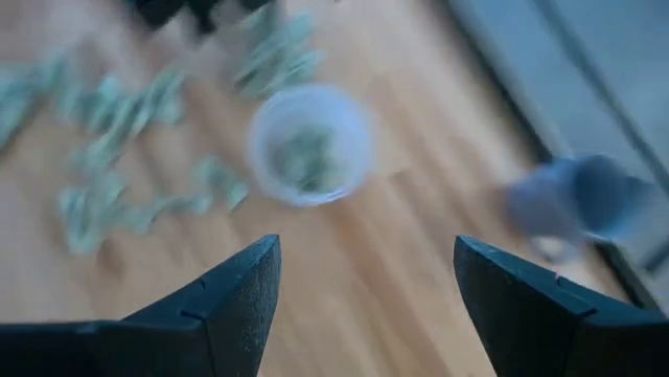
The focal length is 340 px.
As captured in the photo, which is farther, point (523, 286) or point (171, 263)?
point (171, 263)

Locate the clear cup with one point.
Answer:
(309,143)

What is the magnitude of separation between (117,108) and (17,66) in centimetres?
10.8

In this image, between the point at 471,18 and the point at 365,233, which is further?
the point at 471,18

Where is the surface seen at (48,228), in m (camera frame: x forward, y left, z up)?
(0.319, 0.277, -0.037)

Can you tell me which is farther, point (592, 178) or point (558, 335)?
point (592, 178)

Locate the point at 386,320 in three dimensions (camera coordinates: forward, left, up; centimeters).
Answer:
(36.3, -4.9, -14.0)

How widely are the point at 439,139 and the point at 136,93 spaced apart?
0.345m

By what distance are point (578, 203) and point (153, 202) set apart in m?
0.455

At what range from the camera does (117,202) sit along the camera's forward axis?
334 millimetres

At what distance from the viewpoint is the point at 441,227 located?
15.57 inches

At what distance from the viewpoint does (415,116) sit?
41.6cm

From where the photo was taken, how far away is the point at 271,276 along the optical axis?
94 millimetres

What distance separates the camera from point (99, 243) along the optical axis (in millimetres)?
325

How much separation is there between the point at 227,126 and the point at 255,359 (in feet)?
1.061

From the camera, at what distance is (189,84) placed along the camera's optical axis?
1.219 ft

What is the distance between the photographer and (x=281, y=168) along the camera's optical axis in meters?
0.374

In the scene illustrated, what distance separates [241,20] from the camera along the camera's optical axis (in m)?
0.396
